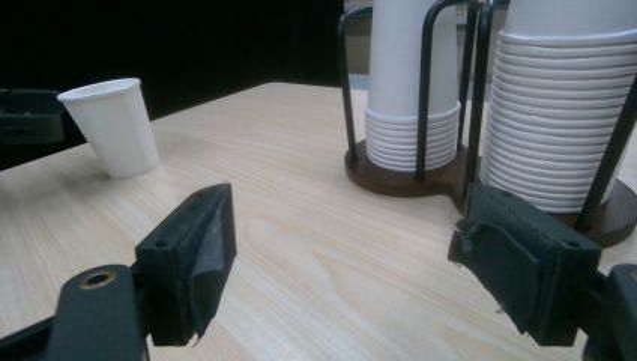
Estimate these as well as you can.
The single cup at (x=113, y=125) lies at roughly 31.9 centimeters from the camera.
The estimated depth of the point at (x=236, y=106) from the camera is 54.6 centimeters.
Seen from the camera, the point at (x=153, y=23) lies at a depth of 105.8 centimeters.
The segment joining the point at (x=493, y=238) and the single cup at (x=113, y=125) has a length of 34.8 centimeters.
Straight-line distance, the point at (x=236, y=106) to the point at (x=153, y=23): 75.6 centimeters.
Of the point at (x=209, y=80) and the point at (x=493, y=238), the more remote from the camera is the point at (x=209, y=80).
